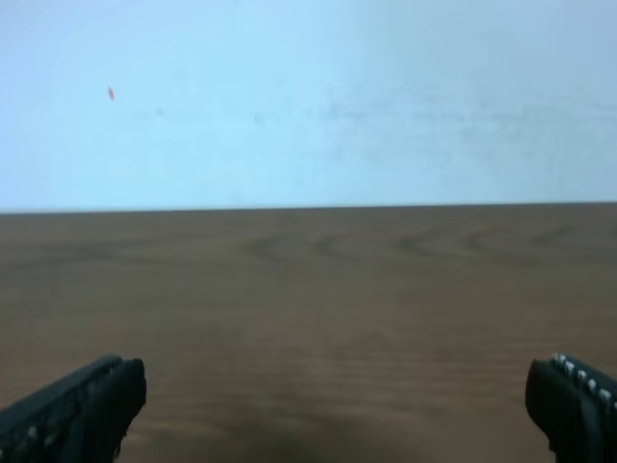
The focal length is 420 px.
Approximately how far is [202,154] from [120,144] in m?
0.105

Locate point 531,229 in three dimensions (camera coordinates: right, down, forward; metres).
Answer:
(0.325, -0.003, 0.584)

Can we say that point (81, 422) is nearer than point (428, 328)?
Yes

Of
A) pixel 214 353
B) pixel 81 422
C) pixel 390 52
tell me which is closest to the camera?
pixel 81 422

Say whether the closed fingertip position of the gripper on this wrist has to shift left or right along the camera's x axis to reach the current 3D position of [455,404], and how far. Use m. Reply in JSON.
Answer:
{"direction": "right", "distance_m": 0.122}

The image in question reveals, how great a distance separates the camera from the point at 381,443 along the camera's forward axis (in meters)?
0.327

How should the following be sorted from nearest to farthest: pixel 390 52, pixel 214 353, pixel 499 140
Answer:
pixel 214 353, pixel 390 52, pixel 499 140

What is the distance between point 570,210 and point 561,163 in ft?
0.253

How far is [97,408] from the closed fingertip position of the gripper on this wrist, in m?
0.048

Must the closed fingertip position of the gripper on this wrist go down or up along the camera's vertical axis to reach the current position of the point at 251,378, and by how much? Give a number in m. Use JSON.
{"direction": "down", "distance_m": 0.099}

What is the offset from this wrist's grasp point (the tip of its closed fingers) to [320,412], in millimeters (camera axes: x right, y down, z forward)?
(4, 118, 256)

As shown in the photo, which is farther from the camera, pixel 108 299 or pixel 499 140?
pixel 499 140

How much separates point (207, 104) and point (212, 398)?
1.175ft

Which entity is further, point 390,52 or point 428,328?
point 390,52

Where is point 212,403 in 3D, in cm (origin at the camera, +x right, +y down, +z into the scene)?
(-8.1, 14.6, 36.0)

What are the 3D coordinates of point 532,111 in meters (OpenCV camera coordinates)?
(0.318, -0.170, 0.567)

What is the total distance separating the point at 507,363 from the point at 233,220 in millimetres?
391

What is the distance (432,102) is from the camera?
554mm

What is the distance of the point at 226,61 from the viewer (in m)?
0.518

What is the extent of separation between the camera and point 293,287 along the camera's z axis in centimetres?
48.4

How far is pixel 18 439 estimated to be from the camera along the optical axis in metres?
0.063

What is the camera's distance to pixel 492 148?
59.3 centimetres

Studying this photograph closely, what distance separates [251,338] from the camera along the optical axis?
0.420 m

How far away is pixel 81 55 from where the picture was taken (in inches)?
20.10

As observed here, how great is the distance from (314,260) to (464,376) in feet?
0.735

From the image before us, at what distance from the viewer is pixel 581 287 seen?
479mm

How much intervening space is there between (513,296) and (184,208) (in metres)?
0.459
